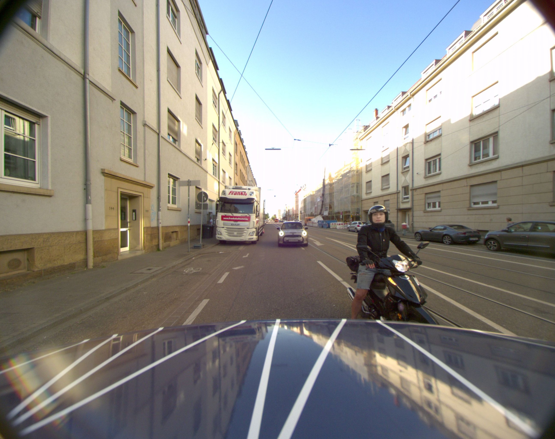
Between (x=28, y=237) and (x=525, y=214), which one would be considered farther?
(x=525, y=214)

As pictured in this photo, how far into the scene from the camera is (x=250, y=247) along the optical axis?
1213cm

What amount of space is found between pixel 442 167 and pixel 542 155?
20.3 ft

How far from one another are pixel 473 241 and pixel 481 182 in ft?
17.8

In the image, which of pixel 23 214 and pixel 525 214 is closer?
pixel 23 214

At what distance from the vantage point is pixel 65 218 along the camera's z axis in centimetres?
501

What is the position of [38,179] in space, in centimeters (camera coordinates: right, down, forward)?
(-557, -97, 451)

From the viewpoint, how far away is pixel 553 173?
400 inches

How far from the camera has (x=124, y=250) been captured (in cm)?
778

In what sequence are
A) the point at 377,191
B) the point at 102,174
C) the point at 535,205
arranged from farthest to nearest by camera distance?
the point at 377,191, the point at 535,205, the point at 102,174

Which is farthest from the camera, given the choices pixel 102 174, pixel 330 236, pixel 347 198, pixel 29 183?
pixel 347 198

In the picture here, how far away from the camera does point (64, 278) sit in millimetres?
4963

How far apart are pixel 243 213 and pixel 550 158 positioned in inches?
651

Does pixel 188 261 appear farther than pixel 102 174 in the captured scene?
Yes

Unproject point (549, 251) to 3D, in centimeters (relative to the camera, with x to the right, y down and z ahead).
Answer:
(1065, 118, 765)

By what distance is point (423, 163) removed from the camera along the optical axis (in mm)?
18764

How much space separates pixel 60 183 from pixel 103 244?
82.7 inches

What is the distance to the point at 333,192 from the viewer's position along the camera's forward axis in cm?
4211

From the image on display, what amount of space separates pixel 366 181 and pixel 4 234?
3260 cm

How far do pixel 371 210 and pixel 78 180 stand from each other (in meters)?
29.9

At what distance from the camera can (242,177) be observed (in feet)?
124

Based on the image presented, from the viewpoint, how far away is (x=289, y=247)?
11.4 metres

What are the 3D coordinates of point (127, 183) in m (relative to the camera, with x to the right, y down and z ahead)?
(-5.45, -1.39, 7.04)
